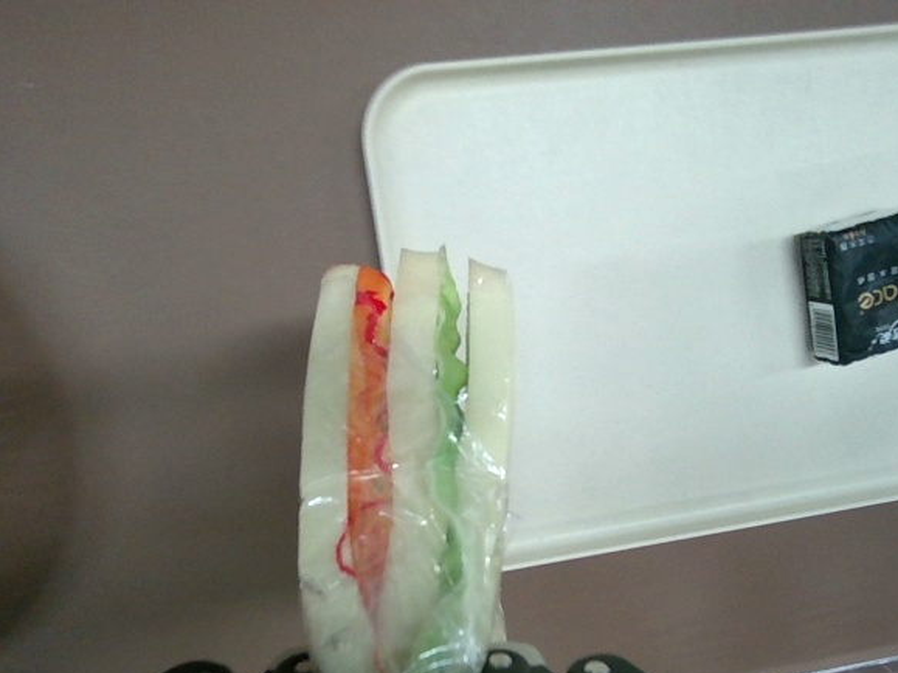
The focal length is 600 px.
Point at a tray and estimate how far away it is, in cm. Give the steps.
Pixel: (641, 182)
Opposite edges: (673, 45), (715, 531)
Size in pixels = √((715 - 673)² + (531 - 45)²) = 488 px
Actual size ≈ 27.1 cm
Depth = focal length × actual size / size in pixels = 600 × 27.1 / 488 = 33.3 cm
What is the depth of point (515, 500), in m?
0.343
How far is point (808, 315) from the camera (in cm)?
34.2
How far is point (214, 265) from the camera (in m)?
0.298
